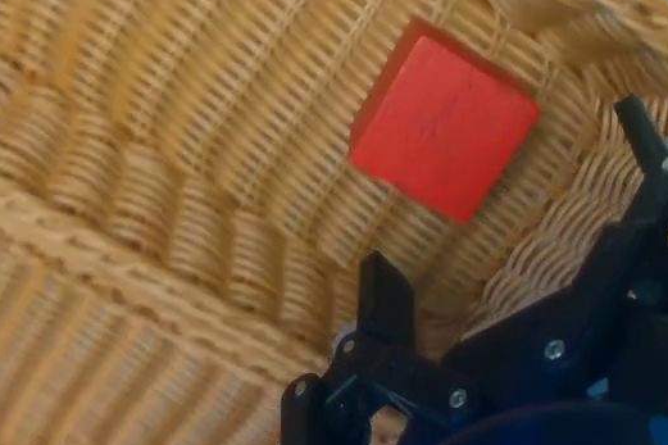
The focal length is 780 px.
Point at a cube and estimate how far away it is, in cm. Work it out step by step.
Position in the image: (441, 119)
Edge pixels: (374, 84), (508, 163)
Size in the image = sqrt((508 - 374)^2 + (163 - 84)^2) = 156 px
Physical size ≈ 6.0 cm
Depth = focal length * physical size / size in the image = 780 * 6.0 / 156 = 30.0 cm
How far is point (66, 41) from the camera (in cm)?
30.3
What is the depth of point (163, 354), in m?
0.386
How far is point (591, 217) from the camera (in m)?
0.335
